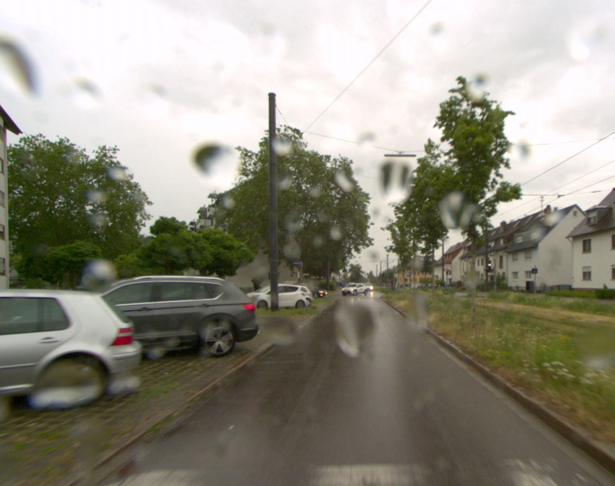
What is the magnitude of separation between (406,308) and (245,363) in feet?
42.6

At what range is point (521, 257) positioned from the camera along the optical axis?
54.0 meters

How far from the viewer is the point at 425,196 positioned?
34.9 feet

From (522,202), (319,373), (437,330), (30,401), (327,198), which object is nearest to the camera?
(30,401)

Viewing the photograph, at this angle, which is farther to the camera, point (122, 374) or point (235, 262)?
point (235, 262)

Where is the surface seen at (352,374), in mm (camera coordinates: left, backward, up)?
(-823, -6959, -2345)

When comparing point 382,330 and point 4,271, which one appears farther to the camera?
point 4,271

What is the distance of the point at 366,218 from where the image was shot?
176ft

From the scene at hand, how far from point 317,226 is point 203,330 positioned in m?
40.9

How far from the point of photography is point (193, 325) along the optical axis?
828cm

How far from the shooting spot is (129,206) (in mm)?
55708

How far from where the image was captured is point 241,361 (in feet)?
28.4

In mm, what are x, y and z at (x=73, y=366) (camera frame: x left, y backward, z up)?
(2867, -5420, -1574)

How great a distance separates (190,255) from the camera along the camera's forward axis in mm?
23804

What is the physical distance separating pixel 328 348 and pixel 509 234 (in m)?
59.6

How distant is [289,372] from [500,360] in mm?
3890

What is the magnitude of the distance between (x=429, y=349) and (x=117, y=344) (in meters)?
6.40

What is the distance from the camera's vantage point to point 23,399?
4976mm

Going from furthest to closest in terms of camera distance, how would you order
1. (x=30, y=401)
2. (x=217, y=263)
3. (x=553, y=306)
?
1. (x=217, y=263)
2. (x=553, y=306)
3. (x=30, y=401)

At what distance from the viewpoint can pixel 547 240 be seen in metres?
48.4

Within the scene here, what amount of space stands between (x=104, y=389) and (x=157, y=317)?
2.64 metres

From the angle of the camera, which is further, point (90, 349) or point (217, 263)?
point (217, 263)

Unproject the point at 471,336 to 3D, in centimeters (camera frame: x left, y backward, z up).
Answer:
(-396, -908, -221)
